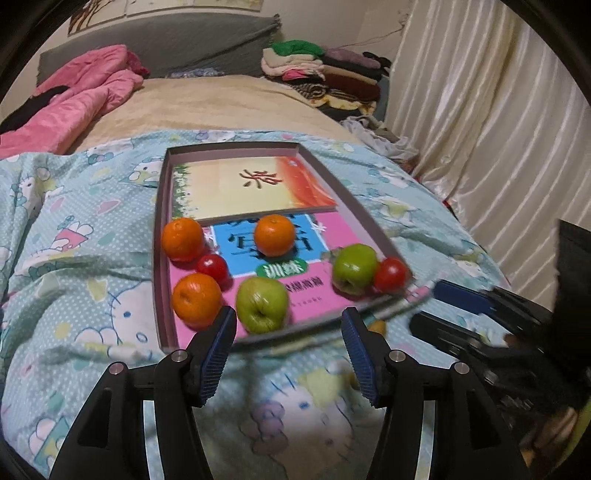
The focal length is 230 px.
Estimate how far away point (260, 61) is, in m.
1.373
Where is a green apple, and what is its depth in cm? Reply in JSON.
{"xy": [261, 299], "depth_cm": 14.4}
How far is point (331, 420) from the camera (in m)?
0.136
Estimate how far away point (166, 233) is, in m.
0.174
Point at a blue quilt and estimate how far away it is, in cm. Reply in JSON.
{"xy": [286, 414], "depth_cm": 13.3}
